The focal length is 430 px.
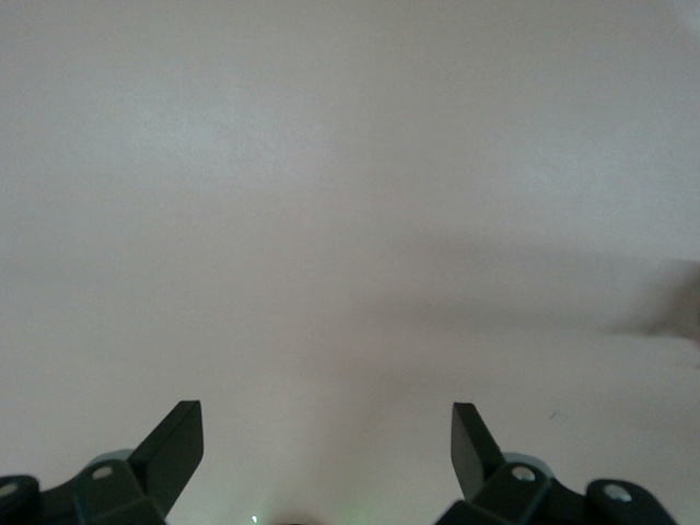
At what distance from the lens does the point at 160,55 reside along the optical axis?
1.858ft

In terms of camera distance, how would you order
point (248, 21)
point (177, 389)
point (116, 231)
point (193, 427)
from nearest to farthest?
1. point (193, 427)
2. point (248, 21)
3. point (116, 231)
4. point (177, 389)

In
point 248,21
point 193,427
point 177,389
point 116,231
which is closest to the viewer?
point 193,427

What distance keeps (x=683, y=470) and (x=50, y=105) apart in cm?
111.8

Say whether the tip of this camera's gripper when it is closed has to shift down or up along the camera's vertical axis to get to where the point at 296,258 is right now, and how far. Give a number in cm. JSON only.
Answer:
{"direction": "up", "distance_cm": 7.5}

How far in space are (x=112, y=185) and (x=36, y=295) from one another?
0.21 metres

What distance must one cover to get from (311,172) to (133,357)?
0.39 m

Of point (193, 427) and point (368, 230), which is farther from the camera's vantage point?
point (368, 230)

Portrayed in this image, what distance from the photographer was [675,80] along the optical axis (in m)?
0.58

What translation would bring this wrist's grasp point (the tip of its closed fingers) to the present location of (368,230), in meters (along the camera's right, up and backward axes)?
(0.031, 0.116, -0.451)

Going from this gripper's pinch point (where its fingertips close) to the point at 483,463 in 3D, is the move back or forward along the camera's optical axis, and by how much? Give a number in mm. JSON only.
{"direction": "back", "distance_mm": 51}

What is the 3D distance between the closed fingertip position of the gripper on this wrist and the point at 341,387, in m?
0.52

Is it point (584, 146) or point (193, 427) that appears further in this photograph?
point (584, 146)

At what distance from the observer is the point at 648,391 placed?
66.9 cm

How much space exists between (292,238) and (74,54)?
1.249ft

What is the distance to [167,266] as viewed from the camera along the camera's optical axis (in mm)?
623

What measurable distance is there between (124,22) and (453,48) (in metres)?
0.44

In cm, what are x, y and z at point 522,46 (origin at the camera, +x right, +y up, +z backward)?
(22.8, 29.8, -56.8)

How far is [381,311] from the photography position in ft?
2.10

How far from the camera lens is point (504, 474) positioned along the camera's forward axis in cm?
11.0

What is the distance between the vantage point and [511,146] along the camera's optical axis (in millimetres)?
594

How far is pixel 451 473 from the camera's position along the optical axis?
0.69 meters

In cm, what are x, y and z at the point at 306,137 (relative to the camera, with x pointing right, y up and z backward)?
(-6.5, 18.1, -58.9)

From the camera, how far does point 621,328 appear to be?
2.125ft

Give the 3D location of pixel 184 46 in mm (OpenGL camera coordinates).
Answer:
(-227, 296, -564)

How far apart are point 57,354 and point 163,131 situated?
1.253 ft
